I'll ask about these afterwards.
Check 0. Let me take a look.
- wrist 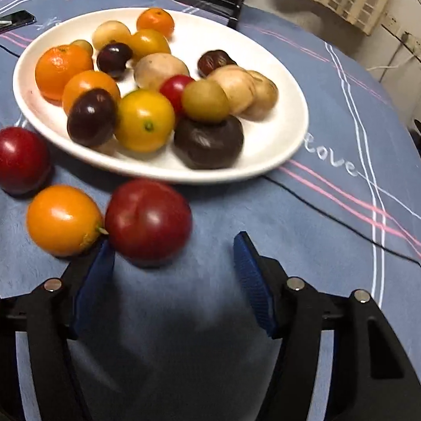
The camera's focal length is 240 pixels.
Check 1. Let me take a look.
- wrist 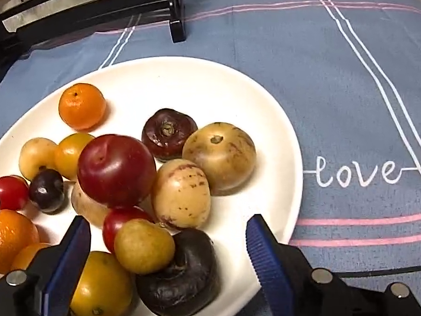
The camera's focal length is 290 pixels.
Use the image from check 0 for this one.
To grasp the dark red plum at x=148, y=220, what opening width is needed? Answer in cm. 3.9
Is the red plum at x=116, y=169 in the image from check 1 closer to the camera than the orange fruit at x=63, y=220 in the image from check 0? No
